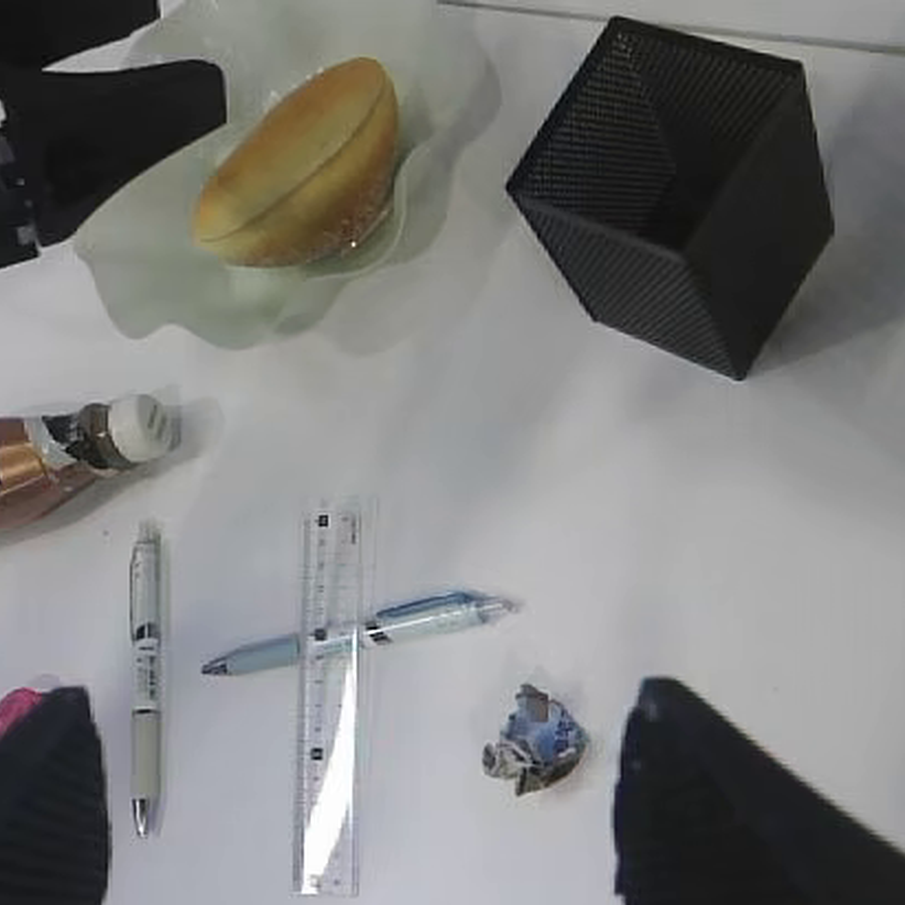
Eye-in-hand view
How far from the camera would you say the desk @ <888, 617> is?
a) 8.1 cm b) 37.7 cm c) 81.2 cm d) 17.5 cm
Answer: b) 37.7 cm
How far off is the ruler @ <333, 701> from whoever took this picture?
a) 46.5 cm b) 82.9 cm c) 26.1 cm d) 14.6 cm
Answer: a) 46.5 cm
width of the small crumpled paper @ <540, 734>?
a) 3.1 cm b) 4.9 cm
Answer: a) 3.1 cm
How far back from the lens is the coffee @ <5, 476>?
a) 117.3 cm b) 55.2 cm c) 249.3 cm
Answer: b) 55.2 cm
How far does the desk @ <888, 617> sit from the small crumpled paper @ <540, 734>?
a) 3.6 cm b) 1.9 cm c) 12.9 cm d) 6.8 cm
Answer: c) 12.9 cm
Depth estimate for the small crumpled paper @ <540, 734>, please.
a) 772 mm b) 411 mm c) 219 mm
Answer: b) 411 mm
